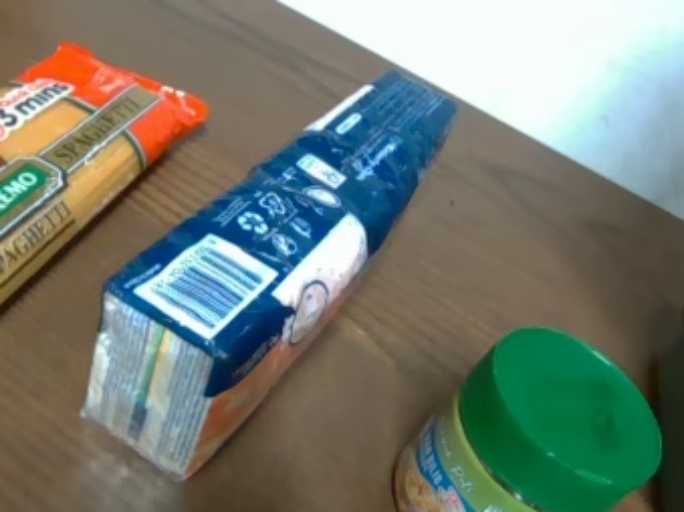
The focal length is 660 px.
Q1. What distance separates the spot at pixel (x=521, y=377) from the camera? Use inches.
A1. 9 in.

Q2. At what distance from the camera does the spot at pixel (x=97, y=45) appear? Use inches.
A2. 18 in.

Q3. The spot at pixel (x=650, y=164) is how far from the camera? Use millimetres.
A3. 580 mm.

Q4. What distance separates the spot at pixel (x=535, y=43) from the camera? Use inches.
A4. 22 in.

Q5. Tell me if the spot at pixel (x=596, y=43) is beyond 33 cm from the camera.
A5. Yes.

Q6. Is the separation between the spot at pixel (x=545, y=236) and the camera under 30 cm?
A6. No.

